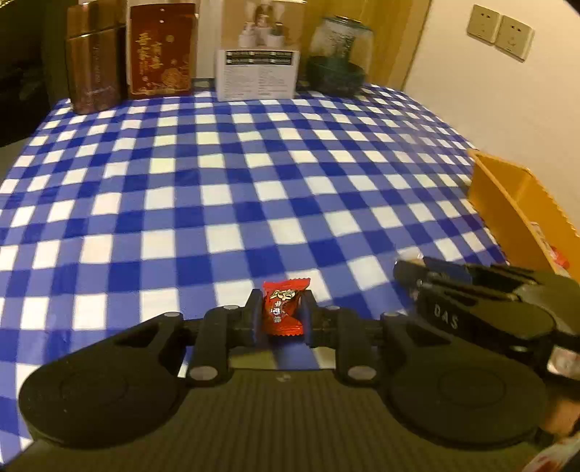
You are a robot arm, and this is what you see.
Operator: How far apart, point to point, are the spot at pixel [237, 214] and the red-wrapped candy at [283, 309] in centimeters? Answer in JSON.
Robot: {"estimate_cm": 12.1}
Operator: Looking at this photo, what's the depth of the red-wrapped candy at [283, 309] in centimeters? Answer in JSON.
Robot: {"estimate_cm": 13.9}
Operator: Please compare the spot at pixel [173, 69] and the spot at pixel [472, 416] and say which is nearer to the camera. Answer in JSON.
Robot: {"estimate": "spot at pixel [472, 416]"}
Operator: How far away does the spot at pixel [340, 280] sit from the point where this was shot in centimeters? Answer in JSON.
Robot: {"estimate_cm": 20.7}
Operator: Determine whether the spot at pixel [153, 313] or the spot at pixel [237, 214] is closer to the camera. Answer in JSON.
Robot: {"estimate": "spot at pixel [153, 313]"}
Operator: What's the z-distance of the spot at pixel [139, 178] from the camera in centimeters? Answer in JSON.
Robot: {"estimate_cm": 25.0}
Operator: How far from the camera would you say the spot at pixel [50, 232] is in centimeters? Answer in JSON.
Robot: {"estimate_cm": 18.4}
